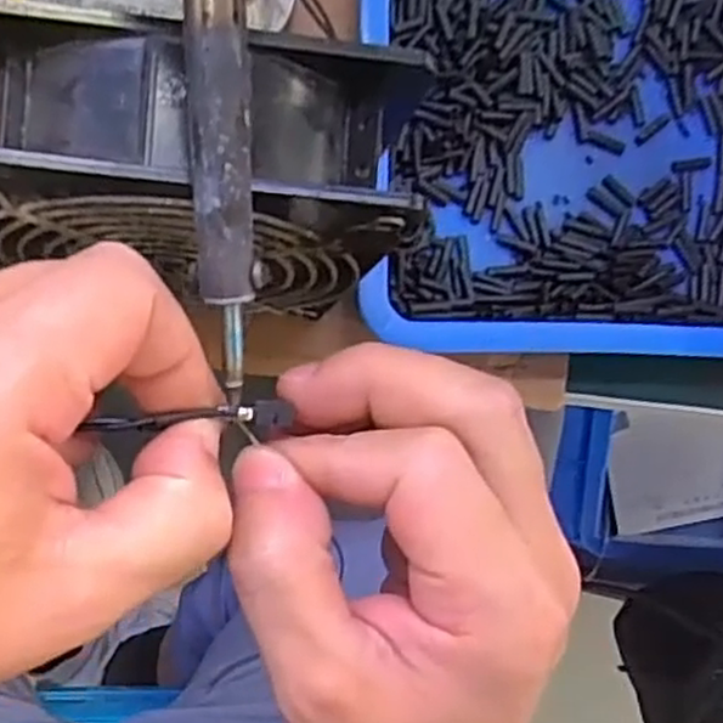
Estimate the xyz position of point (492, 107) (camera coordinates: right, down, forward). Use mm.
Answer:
(45, -91, 353)

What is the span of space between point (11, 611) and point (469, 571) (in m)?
0.101

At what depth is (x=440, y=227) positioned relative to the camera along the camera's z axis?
1.136ft

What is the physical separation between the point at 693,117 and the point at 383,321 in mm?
158

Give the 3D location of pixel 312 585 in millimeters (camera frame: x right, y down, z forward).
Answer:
(-12, 54, 201)

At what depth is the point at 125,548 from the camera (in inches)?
6.96

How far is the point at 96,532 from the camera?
6.87 inches

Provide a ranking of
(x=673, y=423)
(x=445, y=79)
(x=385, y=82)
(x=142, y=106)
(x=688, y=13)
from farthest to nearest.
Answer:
(x=673, y=423) > (x=688, y=13) > (x=445, y=79) > (x=385, y=82) > (x=142, y=106)

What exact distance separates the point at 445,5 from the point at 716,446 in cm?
86.9

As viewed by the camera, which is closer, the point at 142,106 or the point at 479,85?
the point at 142,106

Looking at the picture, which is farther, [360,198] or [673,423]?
[673,423]

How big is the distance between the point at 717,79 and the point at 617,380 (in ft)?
0.395

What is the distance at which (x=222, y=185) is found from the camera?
0.639ft

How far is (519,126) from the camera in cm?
35.8

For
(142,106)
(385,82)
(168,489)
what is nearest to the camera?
(168,489)

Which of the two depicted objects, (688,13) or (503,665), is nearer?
(503,665)

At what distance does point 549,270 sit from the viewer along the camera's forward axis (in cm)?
35.1

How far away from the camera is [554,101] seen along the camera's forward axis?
36.3 cm

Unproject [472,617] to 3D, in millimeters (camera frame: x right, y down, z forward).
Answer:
(25, 59, 197)

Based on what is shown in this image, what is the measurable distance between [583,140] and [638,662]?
0.452m

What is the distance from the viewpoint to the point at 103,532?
0.176 metres

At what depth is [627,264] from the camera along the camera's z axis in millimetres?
363

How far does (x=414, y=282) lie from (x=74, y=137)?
0.506 feet
